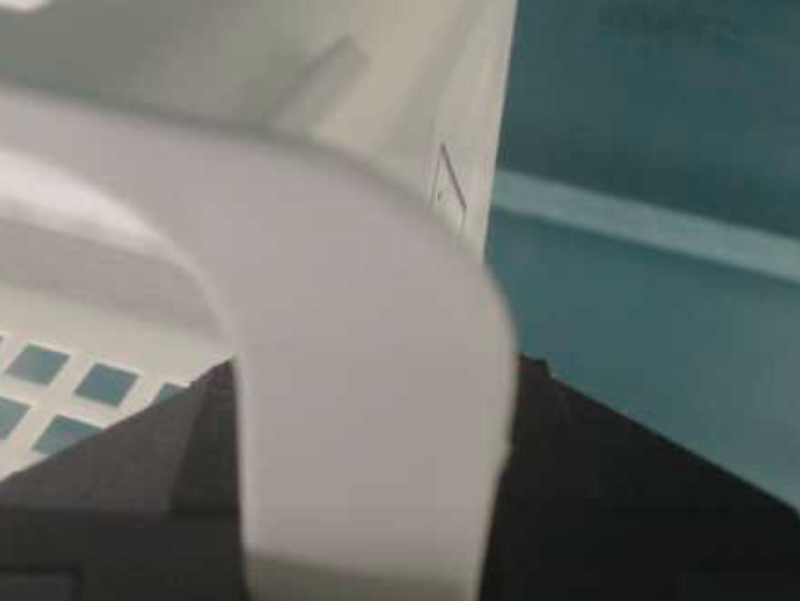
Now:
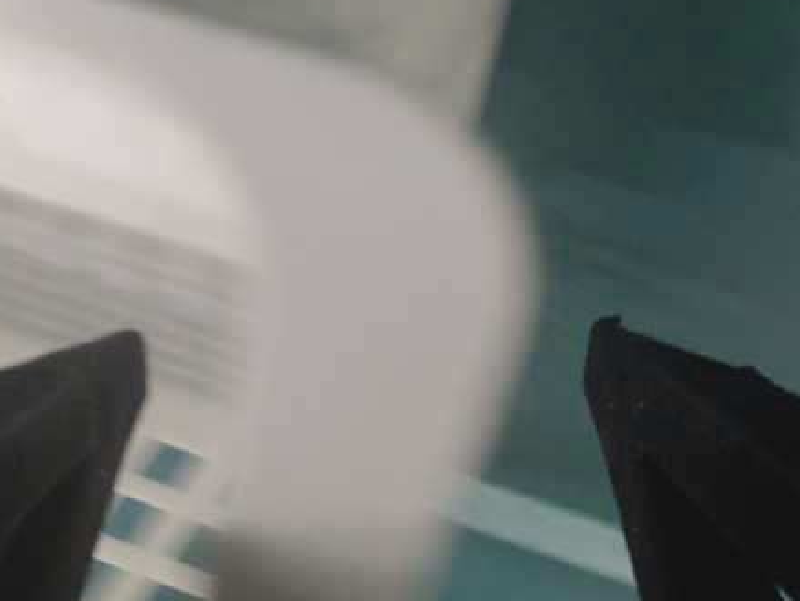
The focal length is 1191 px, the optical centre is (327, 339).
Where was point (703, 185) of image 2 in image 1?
out of view
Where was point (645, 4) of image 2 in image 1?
out of view
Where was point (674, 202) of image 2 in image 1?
out of view
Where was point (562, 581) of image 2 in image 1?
[681, 252]
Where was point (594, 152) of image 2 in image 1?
out of view
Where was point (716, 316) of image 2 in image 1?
[786, 42]
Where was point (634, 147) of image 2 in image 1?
out of view
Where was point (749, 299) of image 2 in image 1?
out of view
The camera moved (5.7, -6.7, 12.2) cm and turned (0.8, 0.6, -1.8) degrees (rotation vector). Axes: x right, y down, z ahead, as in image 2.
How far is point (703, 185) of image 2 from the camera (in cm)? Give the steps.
Same point in image 1: out of view, so can't triangulate
Depth by eye ≈ 18.9 cm
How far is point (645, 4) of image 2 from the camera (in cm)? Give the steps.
Same point in image 1: out of view, so can't triangulate
Depth by eye ≈ 17.7 cm
